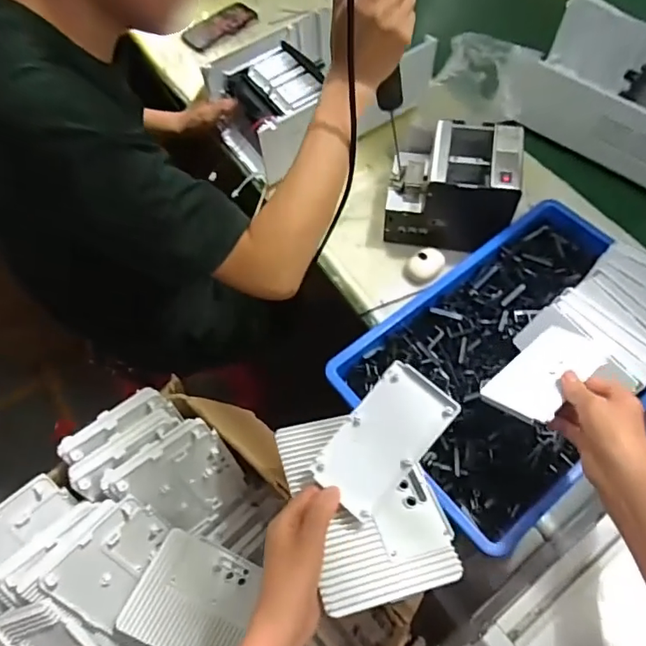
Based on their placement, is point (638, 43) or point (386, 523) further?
point (638, 43)

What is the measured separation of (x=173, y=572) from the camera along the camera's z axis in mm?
625

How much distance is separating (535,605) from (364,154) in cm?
72.5

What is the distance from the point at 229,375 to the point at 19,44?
2.067ft

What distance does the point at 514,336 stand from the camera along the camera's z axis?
67.7cm

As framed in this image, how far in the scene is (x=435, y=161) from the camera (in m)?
0.717

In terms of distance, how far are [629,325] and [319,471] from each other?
0.426 meters

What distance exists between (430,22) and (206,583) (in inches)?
63.47

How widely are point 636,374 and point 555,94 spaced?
470 mm

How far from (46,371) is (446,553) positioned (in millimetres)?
1476

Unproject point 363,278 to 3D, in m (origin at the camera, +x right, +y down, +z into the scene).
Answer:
(0.062, -0.069, 0.796)

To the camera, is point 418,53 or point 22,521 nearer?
point 22,521

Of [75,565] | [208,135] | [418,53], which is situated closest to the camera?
[75,565]

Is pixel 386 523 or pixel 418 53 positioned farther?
pixel 418 53

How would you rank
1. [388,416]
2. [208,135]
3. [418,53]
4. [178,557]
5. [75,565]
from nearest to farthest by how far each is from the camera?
[388,416], [75,565], [178,557], [418,53], [208,135]

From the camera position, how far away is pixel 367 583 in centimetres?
44.0

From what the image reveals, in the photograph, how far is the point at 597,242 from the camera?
27.55 inches

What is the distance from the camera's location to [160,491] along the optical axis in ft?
2.054

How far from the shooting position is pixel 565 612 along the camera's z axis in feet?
1.458

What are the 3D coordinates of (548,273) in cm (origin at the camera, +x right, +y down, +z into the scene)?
(31.3, -6.8, 71.5)

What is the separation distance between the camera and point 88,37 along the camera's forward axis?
0.624 meters

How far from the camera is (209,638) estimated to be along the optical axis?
61.2cm

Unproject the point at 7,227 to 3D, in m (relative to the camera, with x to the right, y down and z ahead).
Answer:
(-0.447, -0.134, 0.721)
